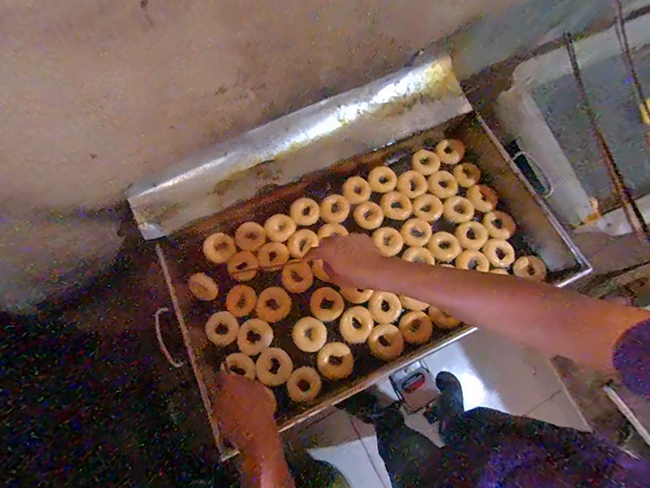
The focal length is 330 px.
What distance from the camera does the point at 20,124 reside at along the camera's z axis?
547 millimetres

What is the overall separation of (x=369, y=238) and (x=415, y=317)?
225 mm

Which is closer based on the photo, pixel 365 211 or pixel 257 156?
pixel 257 156

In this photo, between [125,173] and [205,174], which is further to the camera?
[205,174]

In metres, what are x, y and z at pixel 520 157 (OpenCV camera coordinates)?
(0.472, -0.208, 0.785)

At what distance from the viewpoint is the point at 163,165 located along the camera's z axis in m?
0.70

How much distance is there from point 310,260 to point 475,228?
1.419 feet

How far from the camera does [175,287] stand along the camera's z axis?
28.31 inches

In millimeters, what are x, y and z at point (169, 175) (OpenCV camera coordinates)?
(-342, -150, 715)

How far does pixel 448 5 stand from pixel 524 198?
1.530ft

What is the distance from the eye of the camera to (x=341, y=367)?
0.74 metres

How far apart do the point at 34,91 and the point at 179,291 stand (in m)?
0.43

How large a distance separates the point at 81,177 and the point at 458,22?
84.3cm

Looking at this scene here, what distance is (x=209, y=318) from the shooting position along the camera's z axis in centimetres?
73.5

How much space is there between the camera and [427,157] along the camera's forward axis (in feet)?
2.91

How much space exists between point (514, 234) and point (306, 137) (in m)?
0.58

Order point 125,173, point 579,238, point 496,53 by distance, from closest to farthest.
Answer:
point 125,173
point 496,53
point 579,238

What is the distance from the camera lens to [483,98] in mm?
853

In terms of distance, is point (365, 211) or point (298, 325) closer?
point (298, 325)

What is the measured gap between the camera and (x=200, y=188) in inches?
29.67

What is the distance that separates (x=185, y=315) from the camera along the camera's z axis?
70.8cm

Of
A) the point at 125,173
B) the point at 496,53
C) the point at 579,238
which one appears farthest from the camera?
the point at 579,238

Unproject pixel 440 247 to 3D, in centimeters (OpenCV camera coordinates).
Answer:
(29.1, 0.9, 82.1)
